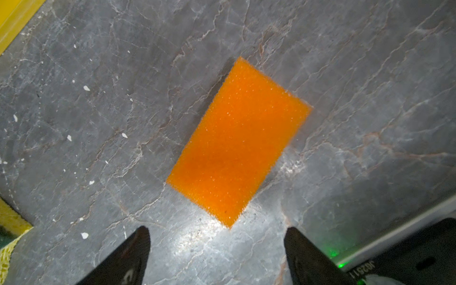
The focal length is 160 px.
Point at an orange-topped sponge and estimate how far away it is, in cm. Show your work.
Position in the image: (238, 143)
Edge pixels: (201, 119), (271, 167)
Span in pixels = sqrt((271 - 201)**2 + (167 - 119)**2) = 85 px
Actual span ~ 6.8 cm
Distance from the camera = focal length * actual span / span in pixels = 160 * 6.8 / 85 = 12.8 cm
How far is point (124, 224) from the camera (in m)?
0.166
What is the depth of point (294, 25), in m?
0.136
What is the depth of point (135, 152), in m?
0.158
